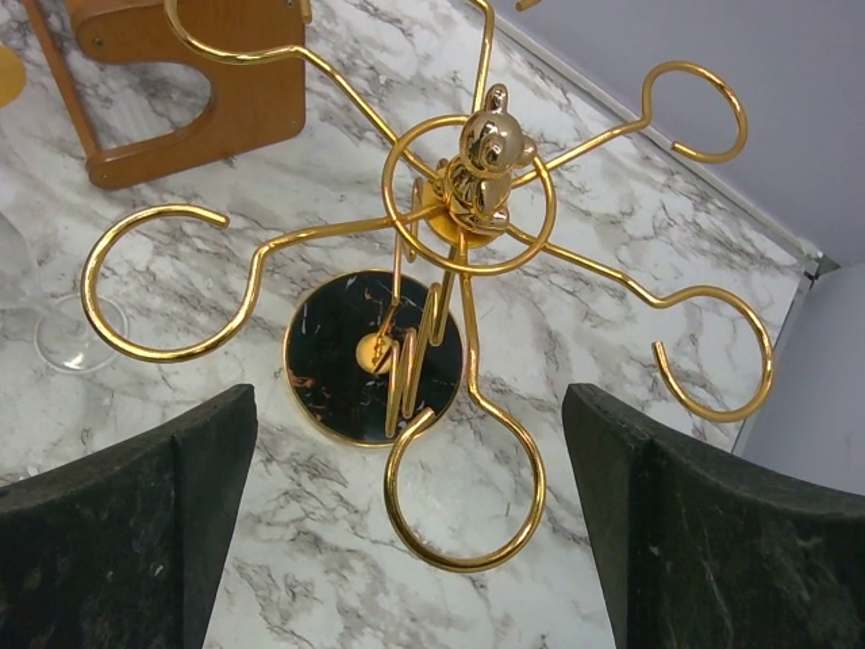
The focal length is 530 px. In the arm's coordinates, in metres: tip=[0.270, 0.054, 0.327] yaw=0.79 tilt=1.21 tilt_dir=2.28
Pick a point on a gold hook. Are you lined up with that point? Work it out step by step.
Gold hook: pixel (673, 66)
Spot straight below the gripper: (340, 466)
Error right in the picture ≈ 0.115 m
Error up in the picture ≈ 0.145 m
Picture right, in the arm's axes = (cos(yaw), sin(yaw)) = (cos(0.79), sin(0.79)) = (0.704, 0.710)
Picture up, in the arm's axes = (-sin(yaw), cos(yaw)) = (-0.710, 0.704)
Move = error right × picture right + error up × picture up = 0.115 × (0.704, 0.710) + 0.145 × (-0.710, 0.704) = (-0.022, 0.184) m
Goal = tip + move = (0.270, 0.054) + (-0.022, 0.184) = (0.248, 0.238) m
Distance to move = √((-0.022)² + 0.184²) = 0.185 m
Lined up (within 0.02 m)? 0.185 ≥ 0.02, so no
